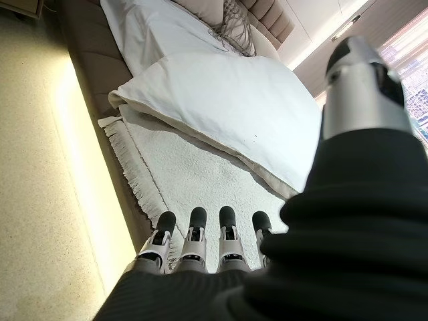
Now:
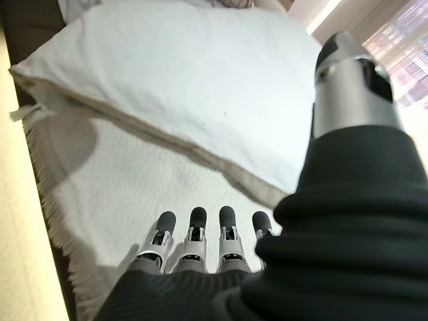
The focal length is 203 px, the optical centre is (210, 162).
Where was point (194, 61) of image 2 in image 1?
[233, 98]
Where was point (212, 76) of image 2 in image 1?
[244, 109]
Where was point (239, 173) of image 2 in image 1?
[263, 172]
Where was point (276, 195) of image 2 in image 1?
[283, 188]
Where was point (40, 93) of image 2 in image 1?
[124, 110]
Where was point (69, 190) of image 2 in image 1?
[149, 176]
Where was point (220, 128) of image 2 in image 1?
[252, 144]
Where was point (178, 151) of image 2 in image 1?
[223, 156]
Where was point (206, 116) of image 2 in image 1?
[244, 135]
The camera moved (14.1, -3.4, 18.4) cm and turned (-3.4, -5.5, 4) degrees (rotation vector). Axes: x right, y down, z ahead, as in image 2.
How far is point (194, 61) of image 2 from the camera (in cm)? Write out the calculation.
In image 1: (233, 98)
Lens distortion: small
With the camera's turn undone = (233, 98) rotated by (3.4, 5.5, -4) degrees = (249, 81)
Shift in x = 249 - 194 = 55 px
Pixels from centre = 249 - 210 = 39 px
Depth = (focal length · move right - pixels from centre · move ahead) / shift = (203 · 14.1 - 39 · 18.4) / 55 = (2862.3 - 717.6) / 55 = 2144.7 / 55 = 39.0 cm
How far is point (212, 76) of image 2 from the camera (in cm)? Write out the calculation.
In image 1: (244, 109)
Lens distortion: small
With the camera's turn undone = (244, 109) rotated by (3.4, 5.5, -4) degrees = (261, 92)
Shift in x = 261 - 212 = 49 px
Pixels from centre = 261 - 210 = 51 px
Depth = (focal length · move right - pixels from centre · move ahead) / shift = (203 · 14.1 - 51 · 18.4) / 49 = (2862.3 - 938.4) / 49 = 1923.9 / 49 = 39.3 cm
